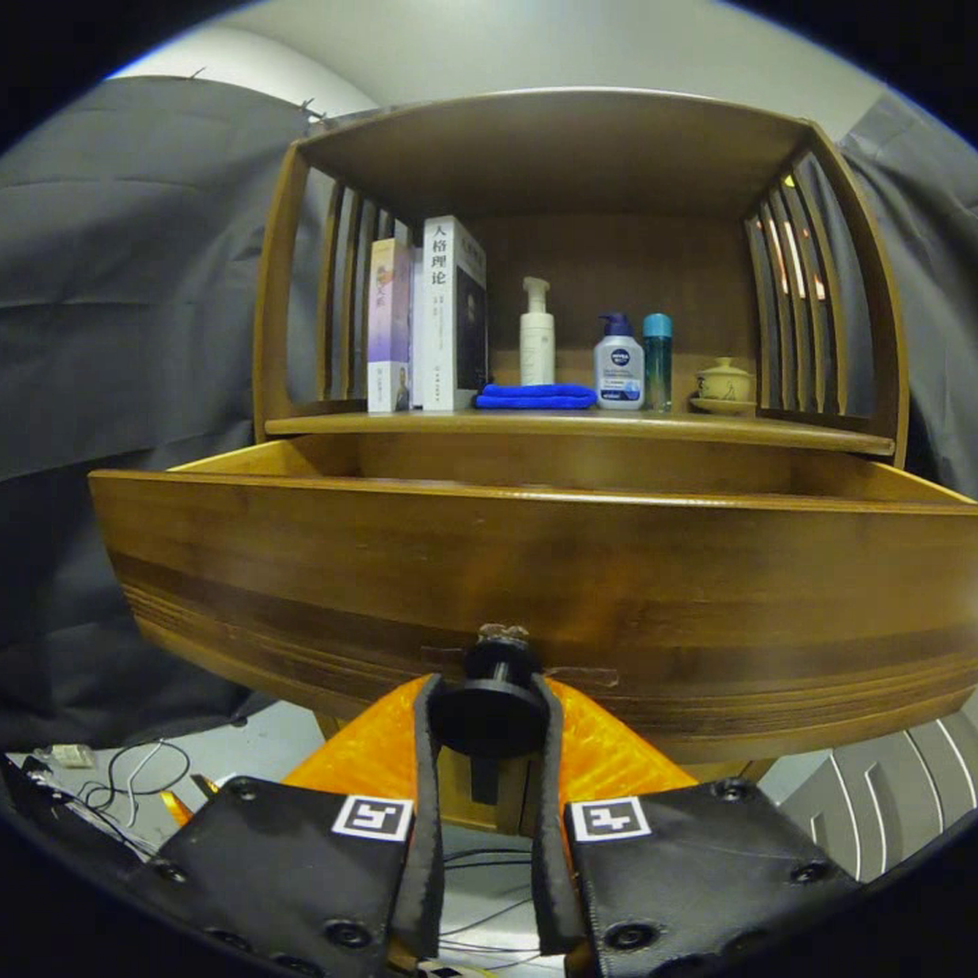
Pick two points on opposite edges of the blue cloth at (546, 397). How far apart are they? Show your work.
Physical size ≈ 13.5 cm
Endpoints: (477, 397), (595, 397)
Size in the image = 595 - 477 = 118 px
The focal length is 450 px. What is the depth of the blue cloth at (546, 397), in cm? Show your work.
Depth = focal length × physical size / size in the image = 450 × 13.5 / 118 = 51.5 cm
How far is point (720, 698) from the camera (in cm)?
16.4
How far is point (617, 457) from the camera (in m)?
0.386
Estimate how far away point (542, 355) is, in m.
0.526
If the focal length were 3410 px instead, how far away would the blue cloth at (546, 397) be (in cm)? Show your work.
Depth = focal length × physical size / size in the image = 3410 × 13.5 / 118 = 390.1 cm
